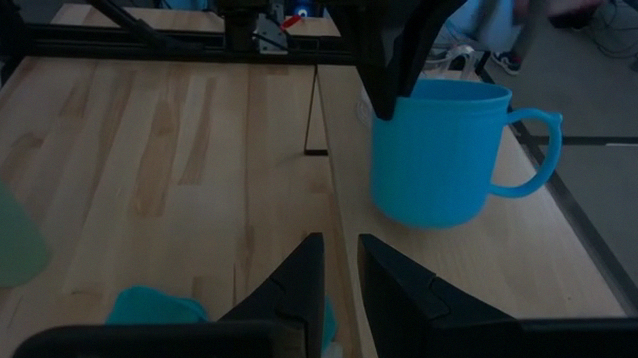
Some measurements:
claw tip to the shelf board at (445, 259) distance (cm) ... 17.4
